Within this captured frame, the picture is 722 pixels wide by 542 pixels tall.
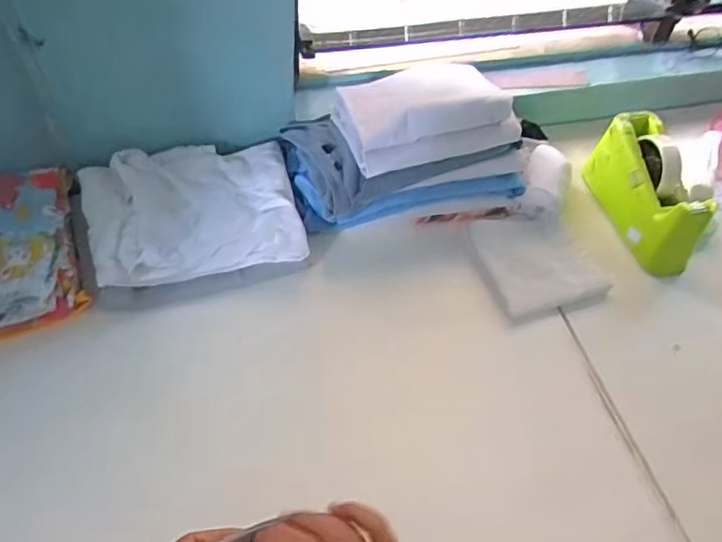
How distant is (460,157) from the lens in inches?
28.68

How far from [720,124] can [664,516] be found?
0.647 metres

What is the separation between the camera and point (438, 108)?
705 mm

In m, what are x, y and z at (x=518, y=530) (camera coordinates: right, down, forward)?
(0.180, 0.296, 0.698)

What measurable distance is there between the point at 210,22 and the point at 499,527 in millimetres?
673

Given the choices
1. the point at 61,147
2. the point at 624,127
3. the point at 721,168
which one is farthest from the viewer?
the point at 721,168

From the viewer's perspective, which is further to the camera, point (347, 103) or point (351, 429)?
point (351, 429)

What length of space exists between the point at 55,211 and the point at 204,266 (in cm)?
19.0

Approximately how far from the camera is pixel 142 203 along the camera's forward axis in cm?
73.8

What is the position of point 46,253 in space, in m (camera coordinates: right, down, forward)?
(-0.345, -0.019, 0.672)

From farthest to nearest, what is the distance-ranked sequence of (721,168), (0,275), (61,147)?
1. (721,168)
2. (61,147)
3. (0,275)

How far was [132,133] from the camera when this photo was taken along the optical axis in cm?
74.7

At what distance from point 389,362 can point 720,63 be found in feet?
2.271

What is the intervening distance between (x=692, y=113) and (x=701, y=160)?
0.113 m

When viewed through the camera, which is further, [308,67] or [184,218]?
[308,67]

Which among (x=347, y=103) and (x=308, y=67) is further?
(x=308, y=67)

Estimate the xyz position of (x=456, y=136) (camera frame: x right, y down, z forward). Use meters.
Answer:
(0.111, -0.157, 0.715)

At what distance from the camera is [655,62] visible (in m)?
0.983

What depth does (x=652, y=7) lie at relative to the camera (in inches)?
37.88

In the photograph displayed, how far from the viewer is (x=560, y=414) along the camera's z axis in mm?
701

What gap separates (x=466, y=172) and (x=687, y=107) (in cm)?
46.2

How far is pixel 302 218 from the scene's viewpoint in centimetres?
75.8

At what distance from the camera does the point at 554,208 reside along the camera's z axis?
2.566ft
